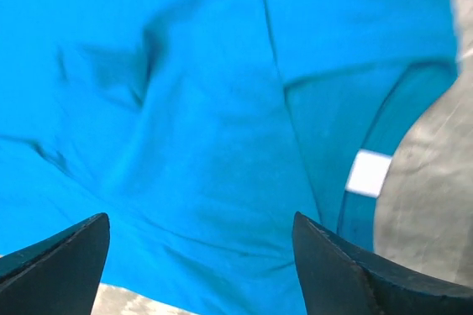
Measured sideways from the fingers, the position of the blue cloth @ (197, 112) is 0.4 cm left.
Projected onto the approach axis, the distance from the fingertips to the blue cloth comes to 9.4 cm.
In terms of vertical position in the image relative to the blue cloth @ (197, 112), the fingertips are further down.
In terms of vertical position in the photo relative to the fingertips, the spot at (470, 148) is further up.
